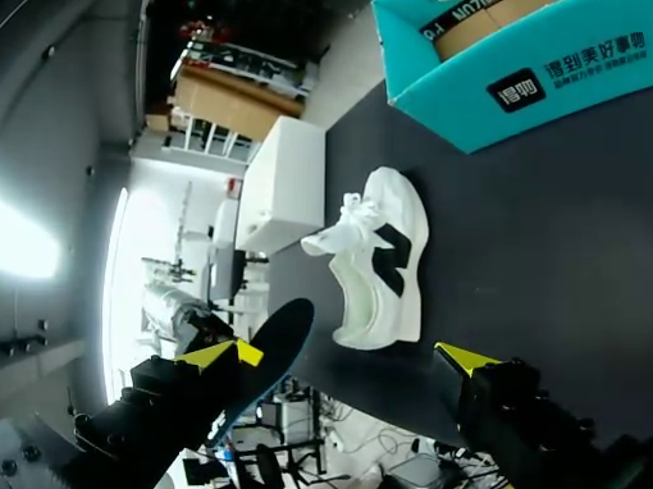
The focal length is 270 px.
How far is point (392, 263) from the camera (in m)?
0.372
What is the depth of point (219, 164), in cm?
474.9
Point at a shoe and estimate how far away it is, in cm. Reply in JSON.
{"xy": [379, 237], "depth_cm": 38.1}
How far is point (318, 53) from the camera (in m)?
3.134
